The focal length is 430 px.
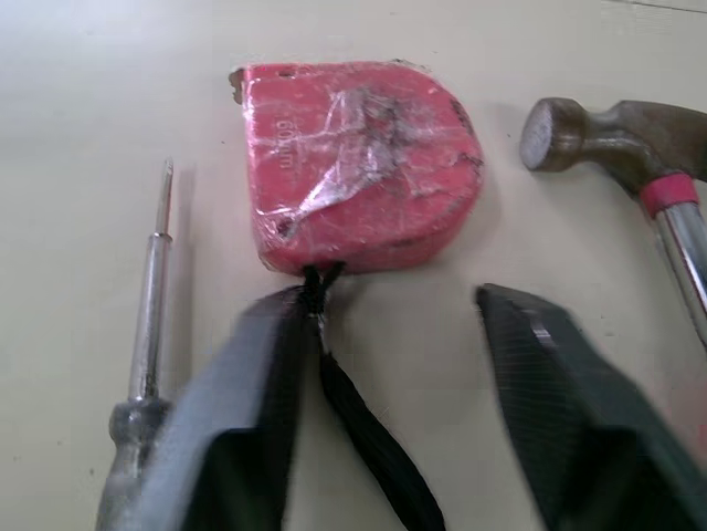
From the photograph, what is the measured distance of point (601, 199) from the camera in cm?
12.1

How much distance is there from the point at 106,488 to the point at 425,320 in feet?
0.235

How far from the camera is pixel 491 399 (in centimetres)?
9.3

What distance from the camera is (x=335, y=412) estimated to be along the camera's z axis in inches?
3.62

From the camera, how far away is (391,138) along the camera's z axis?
0.348ft

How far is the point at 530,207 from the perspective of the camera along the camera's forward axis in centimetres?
11.8

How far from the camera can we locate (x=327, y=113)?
0.108 metres

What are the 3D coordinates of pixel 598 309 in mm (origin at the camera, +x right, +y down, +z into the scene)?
(60, 10, 106)

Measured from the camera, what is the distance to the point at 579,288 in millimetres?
109

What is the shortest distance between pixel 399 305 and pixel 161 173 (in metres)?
0.069

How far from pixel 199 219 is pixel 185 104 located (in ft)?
0.123

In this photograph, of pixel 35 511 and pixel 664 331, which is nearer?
pixel 35 511

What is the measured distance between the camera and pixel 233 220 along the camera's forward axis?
107 millimetres

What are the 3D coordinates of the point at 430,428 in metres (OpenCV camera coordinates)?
(0.016, 0.033, 0.090)

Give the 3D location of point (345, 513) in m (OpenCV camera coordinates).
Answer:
(-0.002, 0.047, 0.083)

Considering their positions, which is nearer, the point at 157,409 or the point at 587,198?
the point at 157,409

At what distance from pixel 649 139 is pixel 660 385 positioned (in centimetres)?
6.2

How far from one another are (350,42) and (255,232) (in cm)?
7.8

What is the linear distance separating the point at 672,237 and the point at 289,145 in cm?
10.0

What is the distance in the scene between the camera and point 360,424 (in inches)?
3.51
